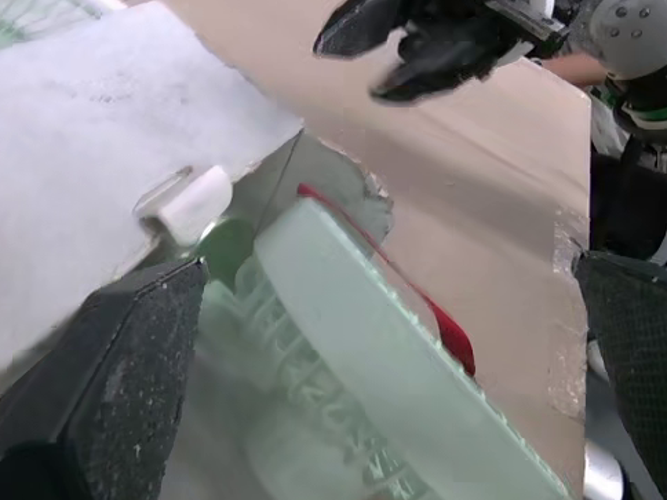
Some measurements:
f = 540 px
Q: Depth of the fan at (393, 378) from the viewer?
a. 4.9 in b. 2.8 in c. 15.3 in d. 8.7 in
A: a
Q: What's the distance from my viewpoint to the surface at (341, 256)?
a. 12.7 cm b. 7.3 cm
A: a
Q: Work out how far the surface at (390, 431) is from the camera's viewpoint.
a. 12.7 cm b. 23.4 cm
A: a
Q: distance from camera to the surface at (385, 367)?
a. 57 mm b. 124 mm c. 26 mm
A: b
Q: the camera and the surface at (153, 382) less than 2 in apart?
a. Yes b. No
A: b
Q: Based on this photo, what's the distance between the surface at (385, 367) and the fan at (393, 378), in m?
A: 0.003 m.
